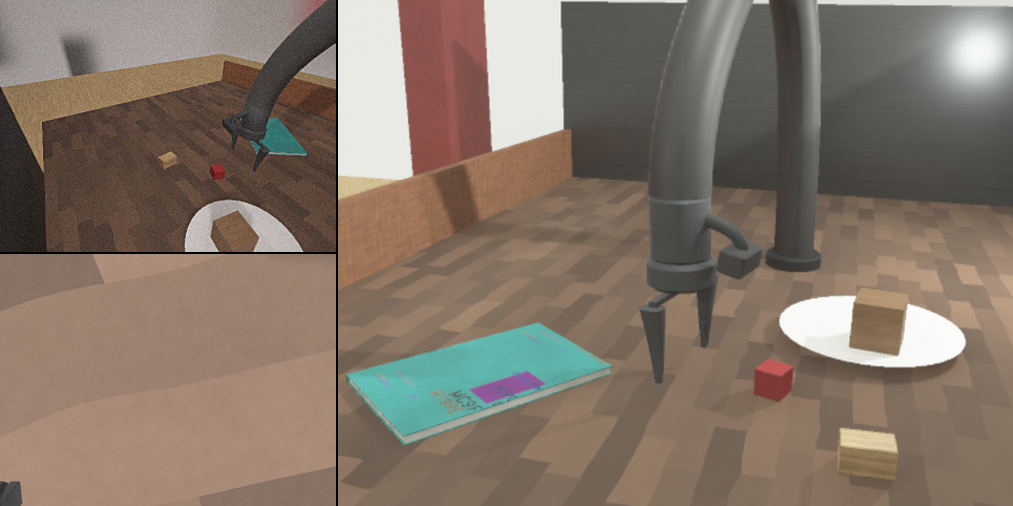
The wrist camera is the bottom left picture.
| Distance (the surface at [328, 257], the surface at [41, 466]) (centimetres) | 9.6 |
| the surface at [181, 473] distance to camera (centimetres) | 14.5 |
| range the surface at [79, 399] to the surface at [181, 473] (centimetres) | 3.5 |
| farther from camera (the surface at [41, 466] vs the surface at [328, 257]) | surface at [41, 466] |
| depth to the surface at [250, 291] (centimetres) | 13.0 |
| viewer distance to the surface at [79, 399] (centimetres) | 14.3 |
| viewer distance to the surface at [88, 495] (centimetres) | 14.9 |
